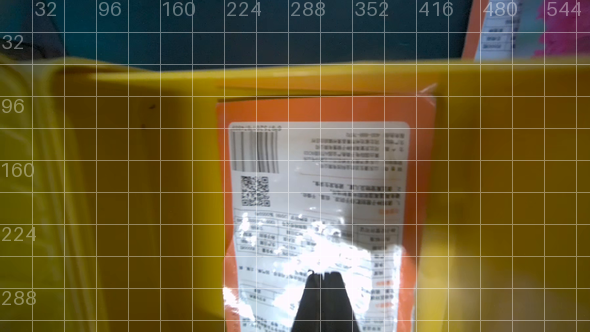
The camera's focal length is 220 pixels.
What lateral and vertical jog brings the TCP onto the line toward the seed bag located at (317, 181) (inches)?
left: 0.1, up: 1.0
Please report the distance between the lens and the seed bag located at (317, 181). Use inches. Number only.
4.8
